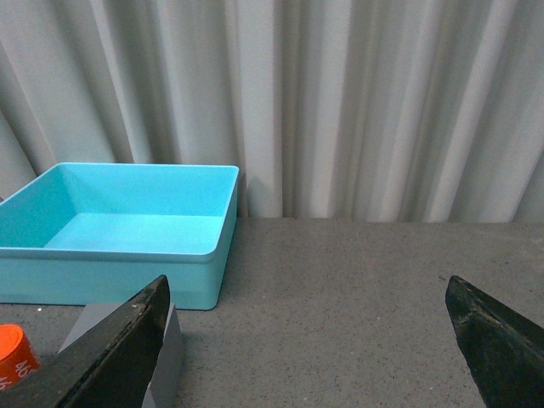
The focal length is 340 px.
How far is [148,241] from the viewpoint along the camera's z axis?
55.6 cm

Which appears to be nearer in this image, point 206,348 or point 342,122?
point 206,348

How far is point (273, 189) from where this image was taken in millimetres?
605

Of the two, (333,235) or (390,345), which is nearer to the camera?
(390,345)

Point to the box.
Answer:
(119, 255)

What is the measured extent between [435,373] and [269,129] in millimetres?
399

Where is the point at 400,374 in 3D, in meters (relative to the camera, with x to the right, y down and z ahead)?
(0.137, 0.178, 0.359)

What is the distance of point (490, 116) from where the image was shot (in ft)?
1.838

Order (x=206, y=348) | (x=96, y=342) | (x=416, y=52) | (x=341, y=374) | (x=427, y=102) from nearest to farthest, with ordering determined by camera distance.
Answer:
1. (x=96, y=342)
2. (x=341, y=374)
3. (x=206, y=348)
4. (x=416, y=52)
5. (x=427, y=102)

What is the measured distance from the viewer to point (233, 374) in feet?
1.177

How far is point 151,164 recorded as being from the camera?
22.90 inches

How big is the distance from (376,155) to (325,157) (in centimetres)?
9.5

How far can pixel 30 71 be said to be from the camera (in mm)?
498

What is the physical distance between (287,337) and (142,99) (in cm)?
43.6

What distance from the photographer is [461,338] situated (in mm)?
91

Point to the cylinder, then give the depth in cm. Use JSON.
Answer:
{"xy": [15, 353], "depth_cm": 29.1}

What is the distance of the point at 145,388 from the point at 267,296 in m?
0.378

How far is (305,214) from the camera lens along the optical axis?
656 mm

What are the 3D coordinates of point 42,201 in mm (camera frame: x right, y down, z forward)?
(-372, -10, 541)
